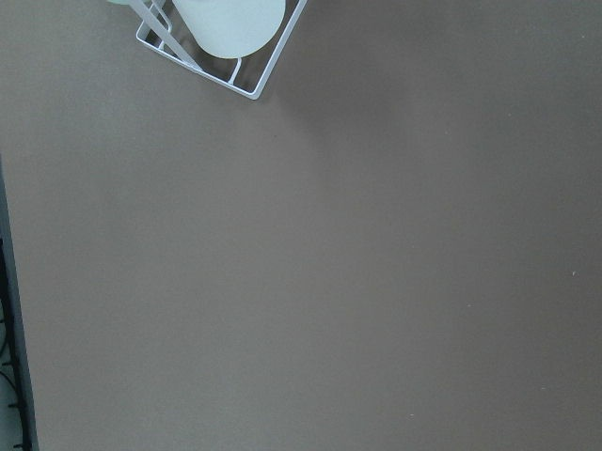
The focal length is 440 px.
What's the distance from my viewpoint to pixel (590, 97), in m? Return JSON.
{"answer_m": 0.373}
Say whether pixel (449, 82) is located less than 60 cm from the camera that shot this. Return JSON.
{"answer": true}
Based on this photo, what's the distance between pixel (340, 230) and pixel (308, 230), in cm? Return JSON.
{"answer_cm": 2.8}
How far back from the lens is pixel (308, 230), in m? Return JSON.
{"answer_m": 0.400}
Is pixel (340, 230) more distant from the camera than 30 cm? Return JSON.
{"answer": true}
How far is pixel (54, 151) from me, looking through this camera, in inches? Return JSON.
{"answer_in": 17.2}
